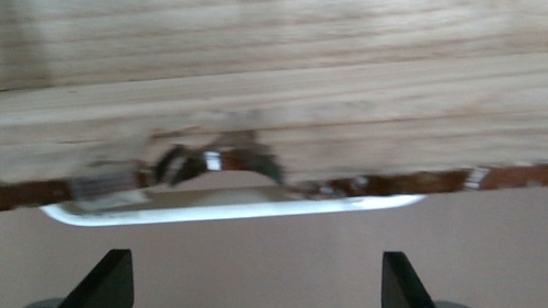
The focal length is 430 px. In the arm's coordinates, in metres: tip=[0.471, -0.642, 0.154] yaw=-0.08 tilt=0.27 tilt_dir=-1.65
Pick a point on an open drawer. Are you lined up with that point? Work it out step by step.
Open drawer: at (259, 12)
Going straight down, the gripper lands at: (263, 202)
Offset right in the picture ≈ 0.002 m
Offset up in the picture ≈ 0.093 m
Picture right, in the arm's axes = (cos(yaw), sin(yaw)) = (cos(-0.08), sin(-0.08)) = (0.997, -0.080)
Picture up, in the arm's axes = (-sin(yaw), cos(yaw)) = (0.080, 0.997)
Move = offset right × picture right + offset up × picture up = 0.002 × (0.997, -0.080) + 0.093 × (0.080, 0.997) = (0.009, 0.093) m
Target = tip + move = (0.471, -0.642) + (0.009, 0.093) = (0.480, -0.549) m
Distance to move = √(0.009² + 0.093²) = 0.093 m
Lined up (within 0.02 m)? 0.093 ≥ 0.02, so no
